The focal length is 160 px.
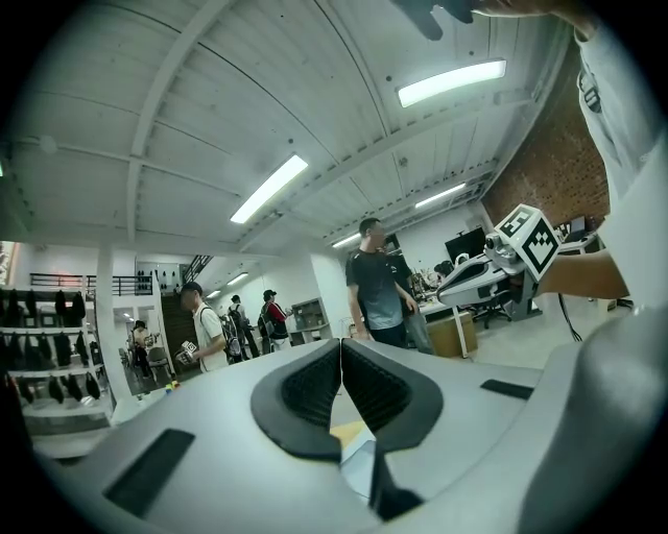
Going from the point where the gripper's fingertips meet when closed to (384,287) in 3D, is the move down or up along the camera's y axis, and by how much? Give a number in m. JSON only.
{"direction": "down", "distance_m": 0.139}

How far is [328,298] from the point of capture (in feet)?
11.565

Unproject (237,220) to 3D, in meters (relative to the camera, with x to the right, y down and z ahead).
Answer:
(-1.218, -0.539, 1.733)

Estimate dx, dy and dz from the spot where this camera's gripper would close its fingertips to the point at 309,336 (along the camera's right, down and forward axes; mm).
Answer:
(-604, 1593, 3248)

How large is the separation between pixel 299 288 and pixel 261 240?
1.414 meters

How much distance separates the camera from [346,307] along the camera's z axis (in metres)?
3.965

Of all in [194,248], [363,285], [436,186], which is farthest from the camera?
[436,186]

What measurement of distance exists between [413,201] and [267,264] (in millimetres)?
4112

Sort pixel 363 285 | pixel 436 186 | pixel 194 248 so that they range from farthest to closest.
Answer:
pixel 436 186 → pixel 194 248 → pixel 363 285

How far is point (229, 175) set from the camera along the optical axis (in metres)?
1.495

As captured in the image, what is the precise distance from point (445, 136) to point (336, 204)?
7.182 feet

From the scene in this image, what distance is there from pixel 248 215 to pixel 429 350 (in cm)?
256.5

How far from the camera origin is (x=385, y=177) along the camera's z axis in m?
2.497

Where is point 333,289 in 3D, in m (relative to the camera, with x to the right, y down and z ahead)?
(-0.057, 0.629, 3.836)

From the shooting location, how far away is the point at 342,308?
12.584 feet

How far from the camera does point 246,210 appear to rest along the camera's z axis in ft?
5.369

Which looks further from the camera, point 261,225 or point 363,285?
point 261,225

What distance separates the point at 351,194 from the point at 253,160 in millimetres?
1768

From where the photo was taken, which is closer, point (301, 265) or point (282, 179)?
point (282, 179)

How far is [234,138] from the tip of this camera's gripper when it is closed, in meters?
1.880

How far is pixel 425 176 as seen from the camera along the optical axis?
8.868ft

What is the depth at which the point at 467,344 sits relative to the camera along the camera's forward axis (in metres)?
1.505

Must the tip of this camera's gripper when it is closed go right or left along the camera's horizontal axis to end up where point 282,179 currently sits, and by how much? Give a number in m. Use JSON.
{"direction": "left", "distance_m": 0.536}

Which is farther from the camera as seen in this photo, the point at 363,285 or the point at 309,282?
the point at 309,282

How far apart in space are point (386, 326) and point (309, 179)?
2062mm

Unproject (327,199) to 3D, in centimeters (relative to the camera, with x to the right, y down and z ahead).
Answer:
(-15.2, -114.5, 268.2)

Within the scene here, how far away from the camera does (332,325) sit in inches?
128.46
